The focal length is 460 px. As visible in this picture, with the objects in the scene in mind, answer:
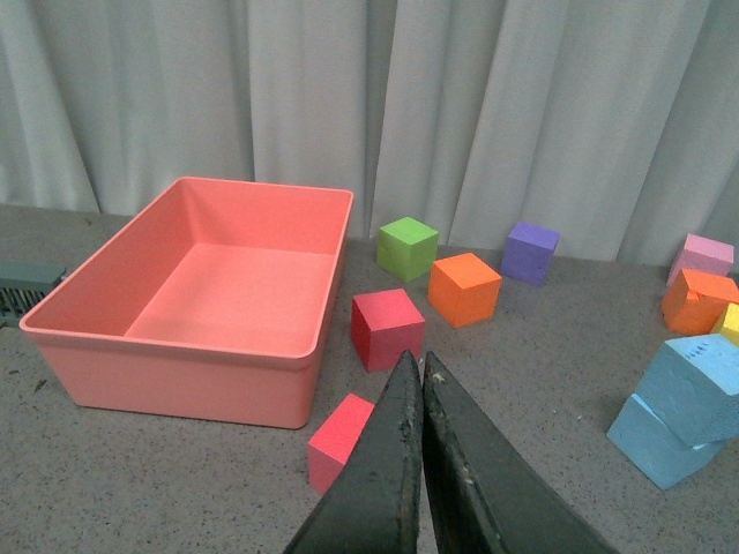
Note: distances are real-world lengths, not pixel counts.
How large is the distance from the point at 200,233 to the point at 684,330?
0.659 m

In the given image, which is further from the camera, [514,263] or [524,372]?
[514,263]

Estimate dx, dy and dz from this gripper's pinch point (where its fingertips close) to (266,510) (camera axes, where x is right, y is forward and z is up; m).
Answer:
(-0.089, 0.250, -0.156)

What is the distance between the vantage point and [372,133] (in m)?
0.645

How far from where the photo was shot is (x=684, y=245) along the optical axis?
2.216 feet

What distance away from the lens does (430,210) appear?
708 mm

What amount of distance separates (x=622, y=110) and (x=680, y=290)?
24.0 centimetres

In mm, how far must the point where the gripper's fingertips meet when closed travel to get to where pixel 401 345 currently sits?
382

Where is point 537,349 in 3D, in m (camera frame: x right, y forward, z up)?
(0.196, 0.535, -0.076)

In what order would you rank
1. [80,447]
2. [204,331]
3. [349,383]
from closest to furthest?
1. [80,447]
2. [349,383]
3. [204,331]

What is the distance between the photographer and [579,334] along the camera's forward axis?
56.5cm

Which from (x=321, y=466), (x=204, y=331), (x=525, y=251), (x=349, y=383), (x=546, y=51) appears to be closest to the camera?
(x=321, y=466)

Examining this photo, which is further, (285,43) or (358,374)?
(285,43)

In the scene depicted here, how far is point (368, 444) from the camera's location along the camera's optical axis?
7.0 centimetres

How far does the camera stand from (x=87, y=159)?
696mm

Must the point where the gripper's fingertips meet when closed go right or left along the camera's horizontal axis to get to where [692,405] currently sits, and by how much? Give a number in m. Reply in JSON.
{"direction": "right", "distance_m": 0.230}

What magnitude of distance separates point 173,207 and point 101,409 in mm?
274

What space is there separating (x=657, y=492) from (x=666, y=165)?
465 mm

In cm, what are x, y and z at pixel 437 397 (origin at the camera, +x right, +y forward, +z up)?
(1.2, 8.2, -2.0)

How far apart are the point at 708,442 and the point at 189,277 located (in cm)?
56.9

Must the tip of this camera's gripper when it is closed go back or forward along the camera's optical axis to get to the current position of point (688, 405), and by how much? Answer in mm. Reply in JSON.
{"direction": "forward", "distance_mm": 241}

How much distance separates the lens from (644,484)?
1.283ft

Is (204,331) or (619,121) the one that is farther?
(619,121)

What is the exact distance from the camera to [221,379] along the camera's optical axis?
364mm

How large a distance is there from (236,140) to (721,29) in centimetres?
63.1

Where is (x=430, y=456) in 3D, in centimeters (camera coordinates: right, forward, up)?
(1.1, 8.3, -3.1)

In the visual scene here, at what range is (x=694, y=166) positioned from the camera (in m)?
0.626
